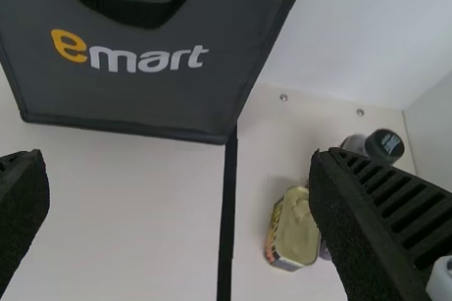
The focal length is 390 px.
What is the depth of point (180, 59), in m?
0.39
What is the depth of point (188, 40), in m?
0.36
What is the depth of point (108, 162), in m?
0.53
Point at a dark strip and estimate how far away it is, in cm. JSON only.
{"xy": [228, 204], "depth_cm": 53.0}
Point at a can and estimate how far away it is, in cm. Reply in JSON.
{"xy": [291, 247], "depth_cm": 47.0}
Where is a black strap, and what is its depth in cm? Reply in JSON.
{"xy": [137, 13], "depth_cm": 31.2}
